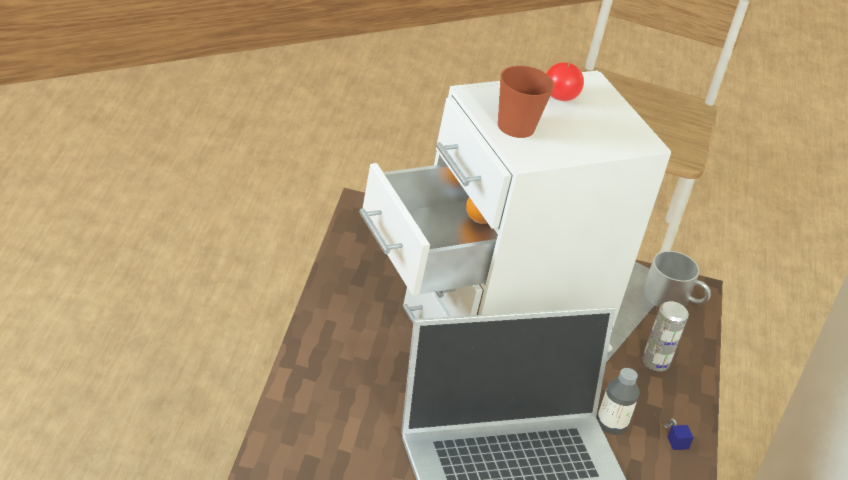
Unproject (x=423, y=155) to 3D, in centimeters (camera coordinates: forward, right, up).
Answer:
(476.9, -0.2, 27.7)

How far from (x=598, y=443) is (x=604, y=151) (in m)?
0.519

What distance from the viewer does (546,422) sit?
252.8 cm

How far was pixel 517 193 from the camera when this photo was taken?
228.7 cm

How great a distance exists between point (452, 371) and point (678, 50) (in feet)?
11.290

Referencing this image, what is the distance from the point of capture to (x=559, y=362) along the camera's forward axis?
8.141 ft

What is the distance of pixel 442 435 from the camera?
246.3cm

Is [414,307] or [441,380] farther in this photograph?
[414,307]

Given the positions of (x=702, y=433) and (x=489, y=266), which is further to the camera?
(x=702, y=433)

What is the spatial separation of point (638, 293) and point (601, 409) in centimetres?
39.0

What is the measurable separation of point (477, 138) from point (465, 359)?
0.371 meters

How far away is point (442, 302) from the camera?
256.4 cm

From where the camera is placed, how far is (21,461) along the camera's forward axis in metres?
3.498

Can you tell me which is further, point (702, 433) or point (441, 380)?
point (702, 433)

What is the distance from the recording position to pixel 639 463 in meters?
2.505

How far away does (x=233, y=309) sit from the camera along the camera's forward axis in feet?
13.254

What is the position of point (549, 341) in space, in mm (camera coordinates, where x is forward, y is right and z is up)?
(2455, 212, -171)

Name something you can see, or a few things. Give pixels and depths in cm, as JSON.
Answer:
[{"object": "can", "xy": [665, 336], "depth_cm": 264.0}, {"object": "bottle", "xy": [619, 402], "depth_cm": 250.2}]
